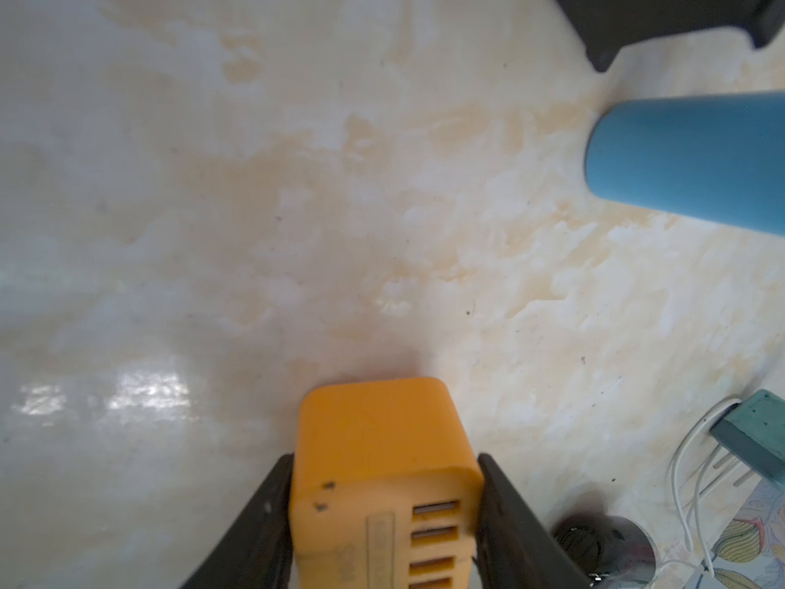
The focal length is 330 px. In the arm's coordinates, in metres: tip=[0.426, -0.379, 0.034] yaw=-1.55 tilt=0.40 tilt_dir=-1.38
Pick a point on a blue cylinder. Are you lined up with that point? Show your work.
Blue cylinder: at (744, 160)
Where the gripper would land: (388, 474)
Offset right in the picture: about 0.078 m
Offset up in the picture: about 0.078 m
Picture right, in the arm's axes = (cos(yaw), sin(yaw)) = (cos(-1.55), sin(-1.55)) = (0.021, -1.000)
Picture up, in the arm's axes = (-sin(yaw), cos(yaw)) = (1.000, 0.021)
Move = offset right * picture right + offset up * picture up = 0.078 * (0.021, -1.000) + 0.078 * (1.000, 0.021) = (0.080, -0.076) m
Target = tip + move = (0.426, -0.379) + (0.080, -0.076) = (0.506, -0.455) m
Distance to move = sqrt(0.080^2 + (-0.076)^2) = 0.110 m
Lined up (within 0.02 m)? 0.110 >= 0.02, so no
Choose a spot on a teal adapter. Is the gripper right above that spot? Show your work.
Teal adapter: at (767, 432)
Where the gripper would land: (388, 474)
Offset right in the picture: about 0.270 m
Offset up in the picture: about -0.088 m (as if seen from straight overhead; perspective puts the point's pixel above the landing spot)
Picture right, in the arm's axes = (cos(yaw), sin(yaw)) = (cos(-1.55), sin(-1.55)) = (0.021, -1.000)
Picture up, in the arm's axes = (-sin(yaw), cos(yaw)) = (1.000, 0.021)
Move = offset right * picture right + offset up * picture up = 0.270 * (0.021, -1.000) + (-0.088) * (1.000, 0.021) = (-0.082, -0.272) m
Target = tip + move = (0.426, -0.379) + (-0.082, -0.272) = (0.344, -0.651) m
Distance to move = sqrt((-0.082)^2 + (-0.272)^2) = 0.284 m
Lined up (within 0.02 m)? 0.284 >= 0.02, so no
